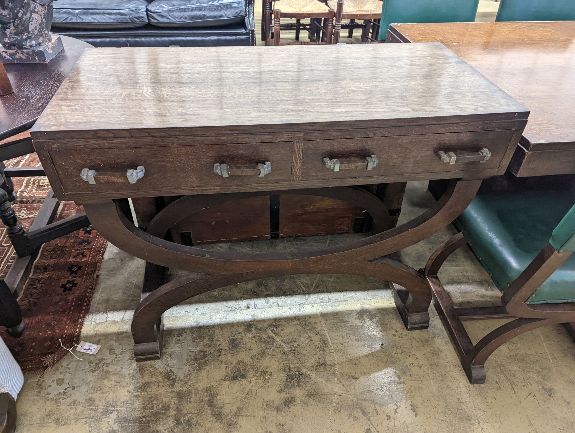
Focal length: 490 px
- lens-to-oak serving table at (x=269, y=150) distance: 117cm
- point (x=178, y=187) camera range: 120cm
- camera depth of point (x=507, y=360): 164cm
